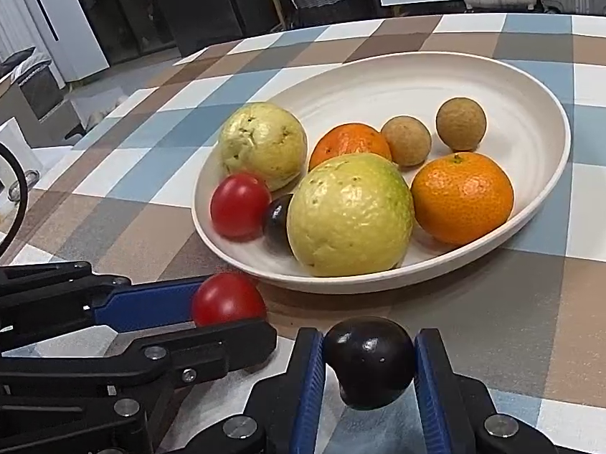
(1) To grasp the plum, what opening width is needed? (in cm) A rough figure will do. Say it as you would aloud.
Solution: two centimetres
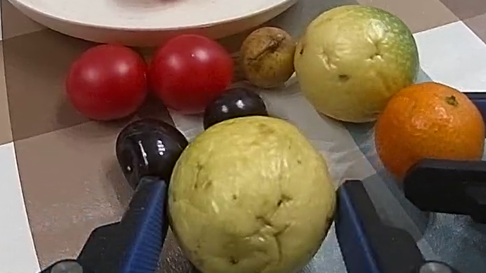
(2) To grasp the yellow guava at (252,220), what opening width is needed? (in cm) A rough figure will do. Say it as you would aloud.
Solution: four centimetres
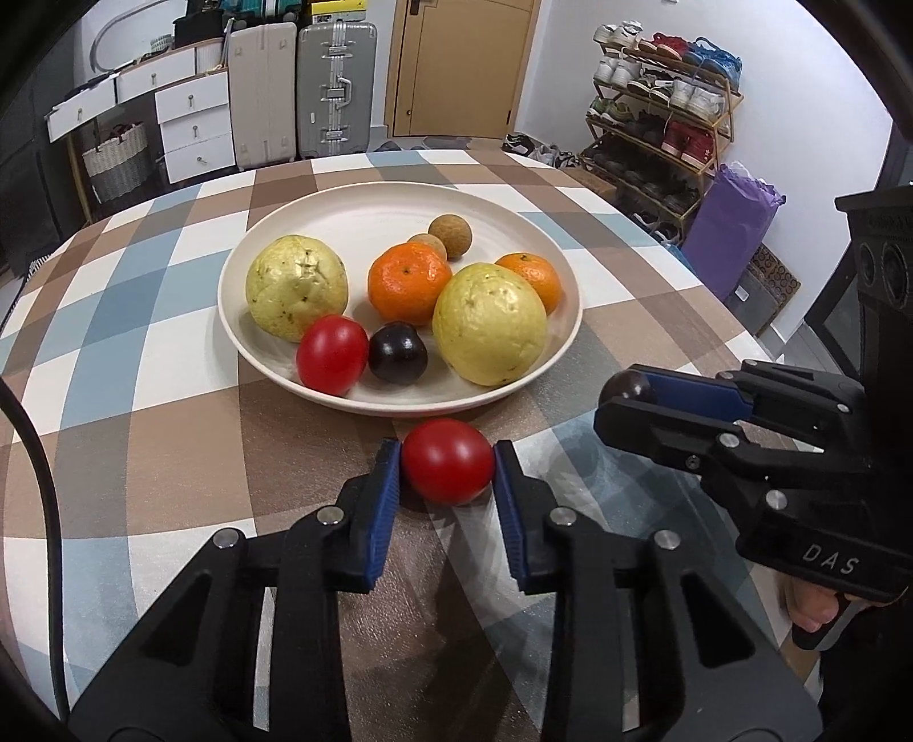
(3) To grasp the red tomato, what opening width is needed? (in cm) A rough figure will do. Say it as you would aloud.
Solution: three centimetres
